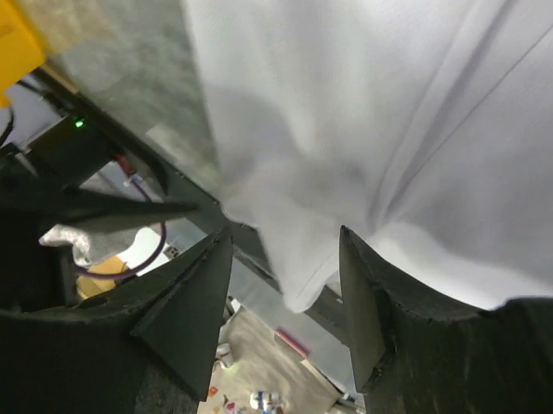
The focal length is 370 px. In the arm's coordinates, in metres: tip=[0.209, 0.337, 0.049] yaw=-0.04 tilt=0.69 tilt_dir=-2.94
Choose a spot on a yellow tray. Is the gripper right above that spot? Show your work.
Yellow tray: pixel (18, 52)
Where the gripper would land: (335, 177)
Gap right in the image ≈ -0.317 m
Gap up in the image ≈ -0.070 m, ignoring height (the point only appears above the landing spot because of the viewpoint)
Image right, in the arm's axes = (cos(yaw), sin(yaw)) = (cos(-0.04), sin(-0.04)) = (0.999, -0.040)
Image up, in the arm's axes = (-sin(yaw), cos(yaw)) = (0.040, 0.999)
Move = gap right · image right + gap up · image up = -0.317 · (0.999, -0.040) + (-0.070) · (0.040, 0.999) = (-0.319, -0.057) m
New position = tip + move = (0.209, 0.337) + (-0.319, -0.057) = (-0.110, 0.280) m
Length of the move = √((-0.319)² + (-0.057)²) = 0.324 m
Lined up (within 0.02 m)? 0.324 ≥ 0.02, so no
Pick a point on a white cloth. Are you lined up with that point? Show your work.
White cloth: pixel (400, 105)
Where the gripper would land: (335, 177)
Gap right in the image ≈ 0.017 m
Gap up in the image ≈ 0.054 m
Image right, in the arm's axes = (cos(yaw), sin(yaw)) = (cos(-0.04), sin(-0.04)) = (0.999, -0.040)
Image up, in the arm's axes = (-sin(yaw), cos(yaw)) = (0.040, 0.999)
Move = gap right · image right + gap up · image up = 0.017 · (0.999, -0.040) + 0.054 · (0.040, 0.999) = (0.019, 0.053) m
New position = tip + move = (0.209, 0.337) + (0.019, 0.053) = (0.228, 0.390) m
Length of the move = √(0.019² + 0.053²) = 0.056 m
Lined up (within 0.02 m)? 0.056 ≥ 0.02, so no
